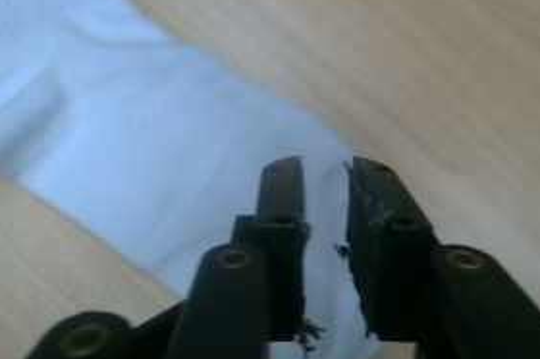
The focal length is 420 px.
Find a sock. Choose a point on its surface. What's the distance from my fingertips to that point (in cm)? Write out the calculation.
Where the fingertips would meet: at (316, 199), depth ≈ 11.2 cm
Sock: at (85, 105), depth ≈ 16.0 cm
Forward = object depth - fingertip depth = 16.0 - 11.2 = 4.8 cm
Right of the fingertips ≈ -8.4 cm
Down from the fingertips ≈ -3.3 cm
Straight-line distance = √(forward² + right² + down²) = √(4.8² + (-8.4)² + (-3.3)²) = 10.2 cm
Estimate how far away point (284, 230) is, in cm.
7.6
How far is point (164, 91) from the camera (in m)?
0.165
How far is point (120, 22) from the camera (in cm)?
16.9
